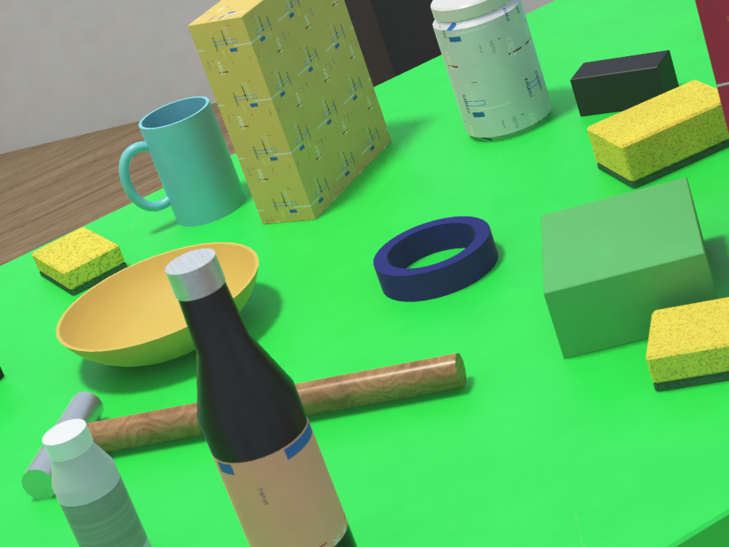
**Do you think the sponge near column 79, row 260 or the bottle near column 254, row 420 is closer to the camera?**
the bottle

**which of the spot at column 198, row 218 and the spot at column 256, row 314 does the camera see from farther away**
the spot at column 198, row 218

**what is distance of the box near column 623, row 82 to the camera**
roughly 1.61 meters

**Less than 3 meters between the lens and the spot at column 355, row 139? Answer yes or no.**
yes

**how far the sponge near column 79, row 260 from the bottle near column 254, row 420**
roughly 0.69 meters

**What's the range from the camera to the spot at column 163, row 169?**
roughly 1.69 meters

